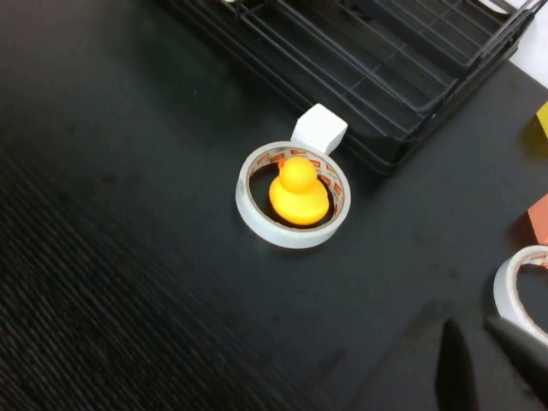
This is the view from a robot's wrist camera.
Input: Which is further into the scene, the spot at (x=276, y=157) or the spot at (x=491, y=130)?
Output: spot at (x=491, y=130)
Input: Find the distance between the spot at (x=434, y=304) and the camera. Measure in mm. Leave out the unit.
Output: 420
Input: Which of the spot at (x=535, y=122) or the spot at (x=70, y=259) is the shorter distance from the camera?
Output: spot at (x=70, y=259)
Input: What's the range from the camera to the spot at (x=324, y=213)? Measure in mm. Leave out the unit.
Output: 421
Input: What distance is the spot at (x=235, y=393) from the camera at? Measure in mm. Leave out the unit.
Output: 345
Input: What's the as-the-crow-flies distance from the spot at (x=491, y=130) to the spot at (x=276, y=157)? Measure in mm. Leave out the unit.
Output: 253
